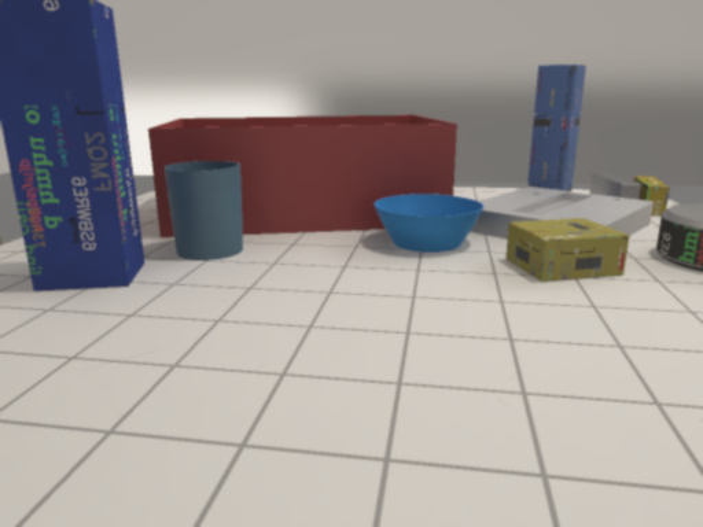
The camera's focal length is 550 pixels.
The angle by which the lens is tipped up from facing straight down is 72 deg.
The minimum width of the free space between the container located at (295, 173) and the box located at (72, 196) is 75 mm.
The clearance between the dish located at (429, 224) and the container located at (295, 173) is 5 mm.
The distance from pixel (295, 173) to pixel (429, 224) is 134 mm.
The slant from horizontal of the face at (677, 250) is 90 deg.
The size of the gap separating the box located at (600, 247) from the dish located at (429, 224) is 28 mm.
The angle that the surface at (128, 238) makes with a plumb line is 1 deg.
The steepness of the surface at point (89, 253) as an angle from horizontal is 90 deg.
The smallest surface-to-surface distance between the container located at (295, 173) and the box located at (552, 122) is 110 mm.
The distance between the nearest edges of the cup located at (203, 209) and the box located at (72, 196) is 24 mm.
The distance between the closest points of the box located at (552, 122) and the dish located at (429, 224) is 156 mm.
